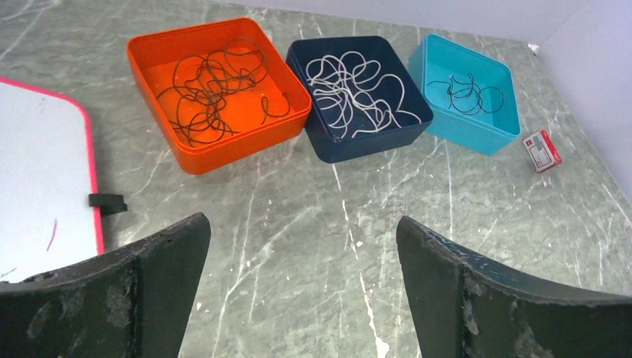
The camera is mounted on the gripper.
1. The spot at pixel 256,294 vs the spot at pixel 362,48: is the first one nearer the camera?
yep
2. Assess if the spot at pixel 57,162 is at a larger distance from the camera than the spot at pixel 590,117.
nope
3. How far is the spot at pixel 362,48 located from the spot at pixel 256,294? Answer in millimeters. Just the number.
427
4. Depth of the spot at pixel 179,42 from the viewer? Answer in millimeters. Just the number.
443
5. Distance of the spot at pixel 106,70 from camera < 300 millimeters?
nope
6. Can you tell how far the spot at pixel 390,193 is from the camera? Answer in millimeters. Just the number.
472
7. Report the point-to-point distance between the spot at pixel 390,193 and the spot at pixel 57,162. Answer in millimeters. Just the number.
398
